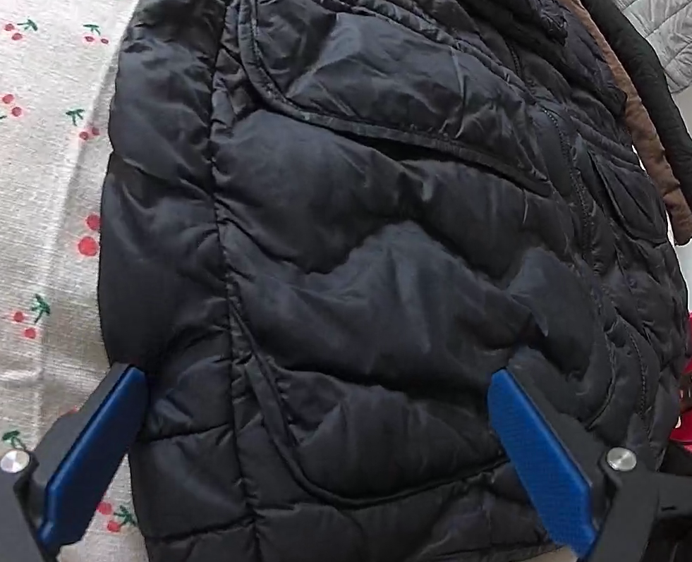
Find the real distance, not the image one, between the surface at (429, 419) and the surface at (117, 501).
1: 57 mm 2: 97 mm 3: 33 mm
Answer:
2
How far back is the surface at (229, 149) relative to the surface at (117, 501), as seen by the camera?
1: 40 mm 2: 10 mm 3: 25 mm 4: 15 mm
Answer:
1
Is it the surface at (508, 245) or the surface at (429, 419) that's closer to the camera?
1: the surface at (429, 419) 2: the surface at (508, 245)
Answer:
1
